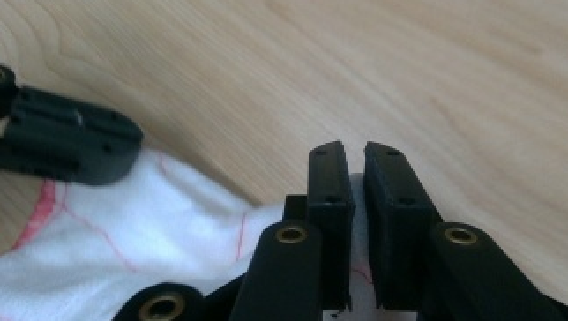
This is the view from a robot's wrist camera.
Query: Quick one: depth of the cloth at (101, 256)? Reply in plain English.
Result: Looking through the camera, the cloth at (101, 256) is about 16.9 centimetres away.
Query: Check whether the surface at (454, 134) lies at a greater depth than the surface at (16, 48).
Result: no
Query: At what distance from the camera does the surface at (258, 64) appear? Reply in plain English.
Result: In this image, the depth of the surface at (258, 64) is roughly 21.0 centimetres.
Query: Along the viewing direction, how far away is the surface at (157, 189)? Reply in plain English.
Result: The camera sees the surface at (157, 189) at a depth of 17.0 centimetres.
Query: depth from camera for the surface at (383, 41)
Reply in plain English.
Result: From where the picture was taken, the surface at (383, 41) is about 20.2 centimetres away.
